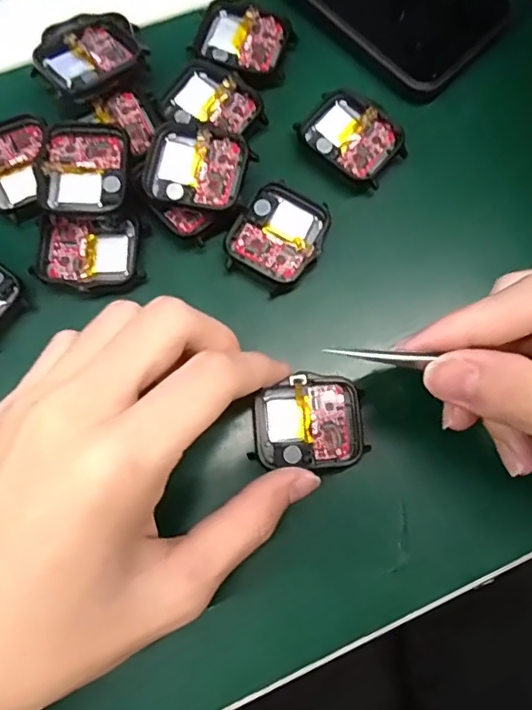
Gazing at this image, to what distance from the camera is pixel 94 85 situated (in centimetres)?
22.9

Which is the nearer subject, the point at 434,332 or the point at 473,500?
the point at 434,332

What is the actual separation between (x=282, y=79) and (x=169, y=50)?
0.188 feet

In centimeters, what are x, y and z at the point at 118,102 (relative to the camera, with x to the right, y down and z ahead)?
(-6.8, -11.6, 23.8)

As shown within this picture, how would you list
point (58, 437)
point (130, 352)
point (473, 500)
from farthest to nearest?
point (473, 500), point (130, 352), point (58, 437)

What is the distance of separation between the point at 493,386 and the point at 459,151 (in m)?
0.155

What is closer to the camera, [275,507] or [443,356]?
[443,356]

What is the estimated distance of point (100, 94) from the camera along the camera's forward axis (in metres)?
0.235

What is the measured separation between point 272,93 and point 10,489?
0.209 meters

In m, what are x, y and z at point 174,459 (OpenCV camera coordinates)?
(-0.028, 0.032, 0.158)

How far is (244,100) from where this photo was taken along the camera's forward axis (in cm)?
24.3

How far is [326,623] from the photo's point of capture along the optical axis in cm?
20.5

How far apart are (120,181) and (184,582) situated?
0.527 ft

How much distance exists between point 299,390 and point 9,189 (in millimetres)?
157

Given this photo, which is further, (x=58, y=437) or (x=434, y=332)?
(x=434, y=332)

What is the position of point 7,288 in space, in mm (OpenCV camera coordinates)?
(-109, -28, 217)

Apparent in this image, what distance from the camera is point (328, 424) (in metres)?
0.211

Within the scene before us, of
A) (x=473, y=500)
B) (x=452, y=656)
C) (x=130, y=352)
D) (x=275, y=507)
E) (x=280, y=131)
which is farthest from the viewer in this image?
(x=452, y=656)

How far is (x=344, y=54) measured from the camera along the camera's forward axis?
25.9cm

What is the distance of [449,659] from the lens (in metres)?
0.355

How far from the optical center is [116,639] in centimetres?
15.7

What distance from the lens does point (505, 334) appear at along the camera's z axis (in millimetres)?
164

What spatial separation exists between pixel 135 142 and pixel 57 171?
0.125 ft
